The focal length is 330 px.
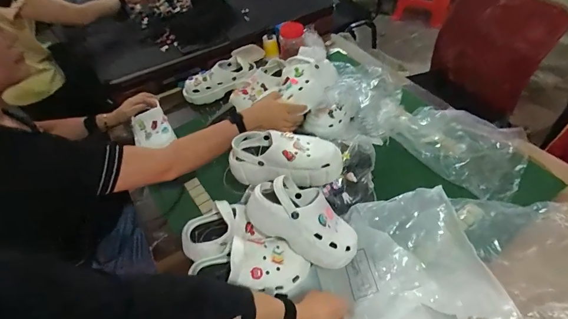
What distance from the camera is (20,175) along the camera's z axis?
69.4 cm

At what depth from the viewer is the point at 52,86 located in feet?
4.096

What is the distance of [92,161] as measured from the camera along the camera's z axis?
695 mm

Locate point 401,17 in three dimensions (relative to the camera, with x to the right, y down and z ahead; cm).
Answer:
(87.8, -106.3, 243.8)

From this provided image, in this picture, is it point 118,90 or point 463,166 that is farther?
point 118,90

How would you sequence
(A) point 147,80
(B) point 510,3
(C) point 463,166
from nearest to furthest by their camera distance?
1. (C) point 463,166
2. (A) point 147,80
3. (B) point 510,3

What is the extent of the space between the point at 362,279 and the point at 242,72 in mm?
722

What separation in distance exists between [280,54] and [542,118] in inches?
56.43

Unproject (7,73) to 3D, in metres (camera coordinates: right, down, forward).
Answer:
(-0.500, -0.156, 0.591)

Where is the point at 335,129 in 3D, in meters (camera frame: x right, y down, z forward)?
(0.143, -0.082, 0.903)

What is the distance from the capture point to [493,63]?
138.5cm

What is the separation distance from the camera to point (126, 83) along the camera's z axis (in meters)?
1.143

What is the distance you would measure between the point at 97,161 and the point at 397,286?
0.651 meters

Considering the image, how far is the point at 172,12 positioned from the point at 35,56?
0.486 meters

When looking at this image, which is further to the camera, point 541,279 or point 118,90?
point 118,90

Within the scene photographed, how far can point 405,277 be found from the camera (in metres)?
0.603

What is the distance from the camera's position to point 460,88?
147.7 centimetres

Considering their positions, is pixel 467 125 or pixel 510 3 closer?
pixel 467 125

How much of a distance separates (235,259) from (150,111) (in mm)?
498

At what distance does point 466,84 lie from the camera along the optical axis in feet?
4.785

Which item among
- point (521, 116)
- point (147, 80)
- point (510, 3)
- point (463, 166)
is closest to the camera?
point (463, 166)

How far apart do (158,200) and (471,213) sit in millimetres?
764

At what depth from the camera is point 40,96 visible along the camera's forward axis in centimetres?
124.6
